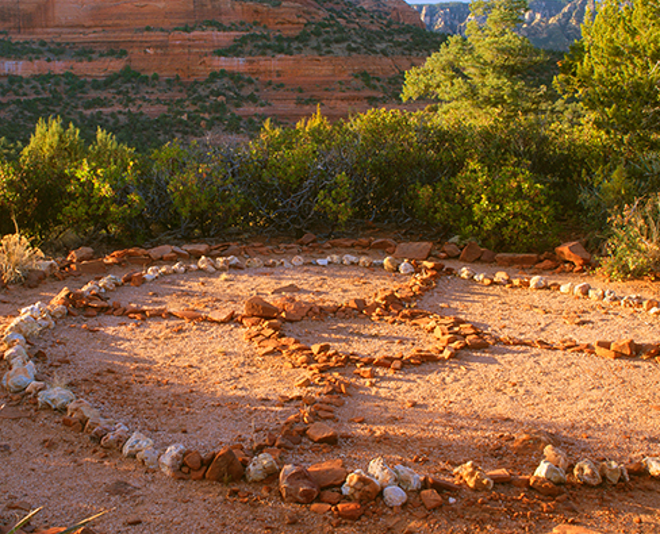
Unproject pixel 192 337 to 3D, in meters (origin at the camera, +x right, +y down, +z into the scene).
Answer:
(-1.14, 0.58, 5.93)

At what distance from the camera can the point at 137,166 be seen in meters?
9.77

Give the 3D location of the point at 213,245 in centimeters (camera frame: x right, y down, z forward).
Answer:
(-150, -28, 912)

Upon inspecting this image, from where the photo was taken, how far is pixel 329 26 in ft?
211

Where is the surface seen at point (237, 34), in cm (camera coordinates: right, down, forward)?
(-828, -2058, 6376)

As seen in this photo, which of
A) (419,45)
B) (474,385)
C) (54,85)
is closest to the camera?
(474,385)

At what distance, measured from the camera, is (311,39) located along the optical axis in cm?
6179

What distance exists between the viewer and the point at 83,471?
3848 millimetres

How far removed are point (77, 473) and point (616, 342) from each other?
404cm

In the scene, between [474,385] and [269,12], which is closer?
[474,385]

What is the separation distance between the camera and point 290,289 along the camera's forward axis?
7240 millimetres

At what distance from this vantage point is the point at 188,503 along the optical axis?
3571mm

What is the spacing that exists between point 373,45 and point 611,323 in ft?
191

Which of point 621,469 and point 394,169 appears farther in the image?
point 394,169

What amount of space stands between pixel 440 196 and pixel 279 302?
3739mm

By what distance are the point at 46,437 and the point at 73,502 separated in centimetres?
83

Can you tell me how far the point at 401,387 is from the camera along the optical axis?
507 centimetres

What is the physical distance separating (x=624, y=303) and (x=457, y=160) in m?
3.79

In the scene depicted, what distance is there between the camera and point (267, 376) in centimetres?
521

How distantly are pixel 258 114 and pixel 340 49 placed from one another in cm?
1353

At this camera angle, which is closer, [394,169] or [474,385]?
[474,385]

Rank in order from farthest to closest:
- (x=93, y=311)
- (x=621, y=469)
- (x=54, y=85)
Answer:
1. (x=54, y=85)
2. (x=93, y=311)
3. (x=621, y=469)

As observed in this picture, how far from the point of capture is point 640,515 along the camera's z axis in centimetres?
364
